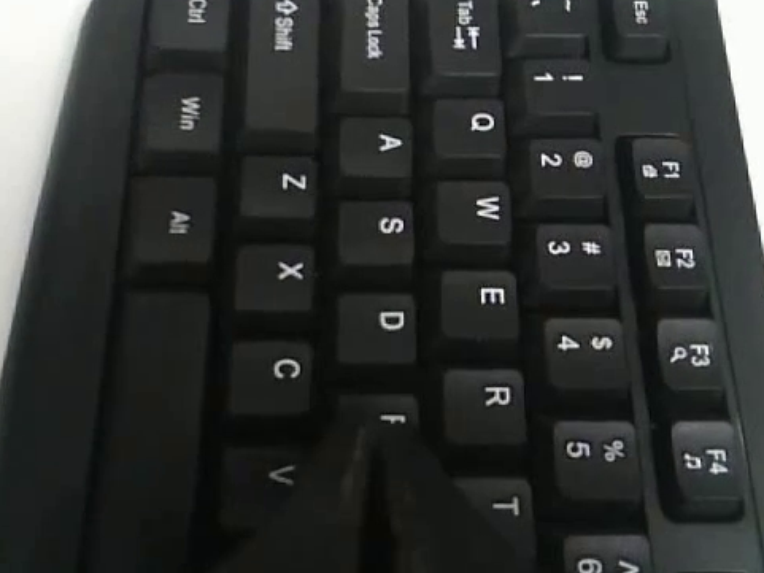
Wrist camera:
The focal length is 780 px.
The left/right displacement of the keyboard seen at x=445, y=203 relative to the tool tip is 0.015 m to the right.
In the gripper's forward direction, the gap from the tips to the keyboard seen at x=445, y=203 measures 0.047 m.
